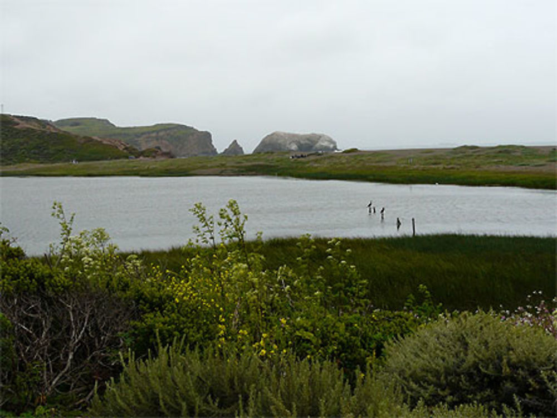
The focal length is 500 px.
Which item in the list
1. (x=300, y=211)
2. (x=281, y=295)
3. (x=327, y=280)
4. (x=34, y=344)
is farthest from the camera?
(x=300, y=211)

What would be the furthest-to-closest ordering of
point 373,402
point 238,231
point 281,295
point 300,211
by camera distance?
point 300,211 → point 281,295 → point 238,231 → point 373,402

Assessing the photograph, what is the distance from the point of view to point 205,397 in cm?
415

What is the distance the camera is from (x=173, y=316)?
24.4 feet

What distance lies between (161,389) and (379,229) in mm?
28546

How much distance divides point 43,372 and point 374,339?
4.79 meters

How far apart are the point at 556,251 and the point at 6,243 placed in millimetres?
18127

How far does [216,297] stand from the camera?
9117 mm

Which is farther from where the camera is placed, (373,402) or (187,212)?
(187,212)

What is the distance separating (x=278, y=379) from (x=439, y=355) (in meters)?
2.23

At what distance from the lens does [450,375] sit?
5.74m

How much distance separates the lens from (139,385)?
421 cm

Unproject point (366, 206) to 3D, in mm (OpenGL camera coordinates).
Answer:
(7656, 193, -43469)

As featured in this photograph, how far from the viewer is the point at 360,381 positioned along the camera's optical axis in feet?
13.8

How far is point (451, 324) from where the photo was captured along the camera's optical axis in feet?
20.7

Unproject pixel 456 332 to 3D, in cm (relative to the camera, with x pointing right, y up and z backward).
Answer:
(220, -152, -620)

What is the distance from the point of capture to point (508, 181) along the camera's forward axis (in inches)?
2467

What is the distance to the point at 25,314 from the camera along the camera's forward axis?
738 centimetres

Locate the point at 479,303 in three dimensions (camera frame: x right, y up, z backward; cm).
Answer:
(550, -259, -1373)

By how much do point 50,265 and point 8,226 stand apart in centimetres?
2820

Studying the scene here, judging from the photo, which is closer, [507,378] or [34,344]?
[507,378]

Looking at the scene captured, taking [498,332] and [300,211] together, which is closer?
[498,332]

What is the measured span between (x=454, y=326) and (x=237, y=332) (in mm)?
3338
